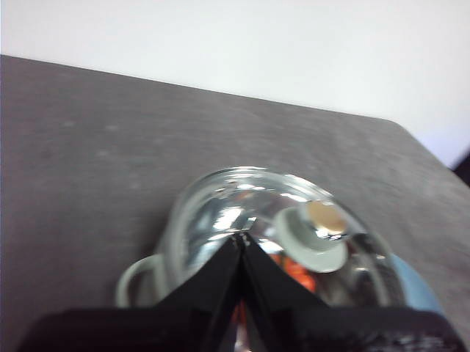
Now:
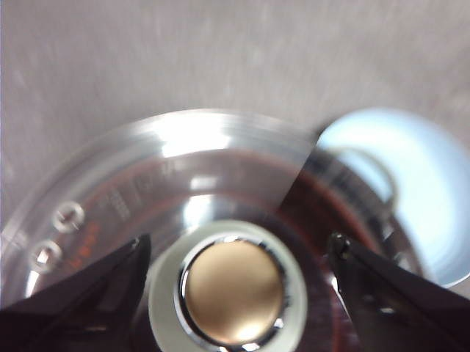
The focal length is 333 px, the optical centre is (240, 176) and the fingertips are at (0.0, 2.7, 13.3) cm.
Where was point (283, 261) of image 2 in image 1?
[347, 220]
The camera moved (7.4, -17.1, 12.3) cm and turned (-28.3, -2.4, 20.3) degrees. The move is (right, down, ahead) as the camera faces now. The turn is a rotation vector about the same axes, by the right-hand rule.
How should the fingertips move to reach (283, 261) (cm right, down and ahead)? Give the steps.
Match in image 1: (347, 220)
Lens distortion: small
With the camera's turn undone = (347, 220) rotated by (28.3, 2.4, -20.3) degrees = (351, 4)
Shift in y = 4 - 261 = -257 px
Pixels from centre = 4 - 176 = -172 px
Depth = (focal length * move down - pixels from centre * move ahead) / shift = (333 * (-17.1) - (-172) * 12.3) / (-257) = (-5694.3 - (-2115.6)) / (-257) = -3578.7 / (-257) = 13.9 cm
Right of the camera = (x - centre x) * depth / focal length = (283 - 240) * 13.9 / 333 = 1.8 cm
Down from the camera = (y - centre y) * depth / focal length = (261 - 176) * 13.9 / 333 = 3.5 cm
From the fingertips = (right, down, depth) - fingertips = (1.8, 3.5, 13.9) - (0.0, 2.7, 13.3) = (1.8, 0.8, 0.6) cm
Between the fingers? maybe
